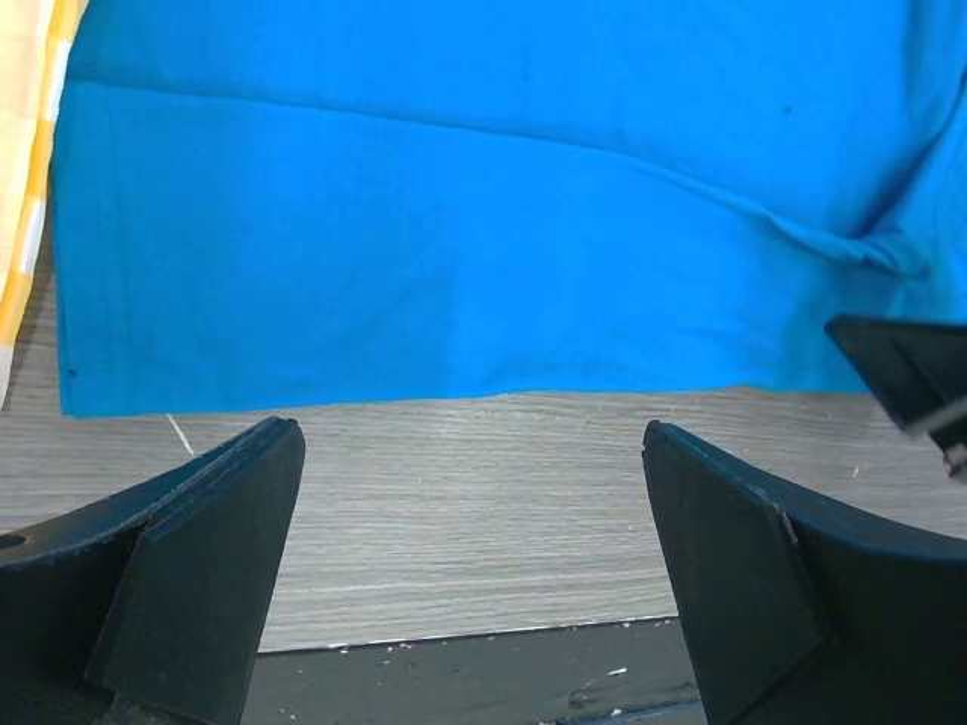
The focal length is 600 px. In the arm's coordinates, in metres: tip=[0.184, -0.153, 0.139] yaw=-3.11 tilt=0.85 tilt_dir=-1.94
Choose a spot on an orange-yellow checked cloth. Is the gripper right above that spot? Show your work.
Orange-yellow checked cloth: at (38, 29)
Where the gripper would land: (359, 378)
Offset right in the image: about -0.107 m
Offset up in the image: about 0.124 m
Image right, in the arm's axes = (cos(yaw), sin(yaw)) = (cos(-3.11), sin(-3.11)) = (-1.000, -0.032)
Image up, in the arm's axes = (-sin(yaw), cos(yaw)) = (0.032, -1.000)
Move = offset right * image right + offset up * image up = -0.107 * (-1.000, -0.032) + 0.124 * (0.032, -1.000) = (0.111, -0.121) m
Target = tip + move = (0.184, -0.153) + (0.111, -0.121) = (0.295, -0.274) m
Distance to move = sqrt(0.111^2 + (-0.121)^2) = 0.164 m
Lined up (within 0.02 m)? 0.164 >= 0.02, so no
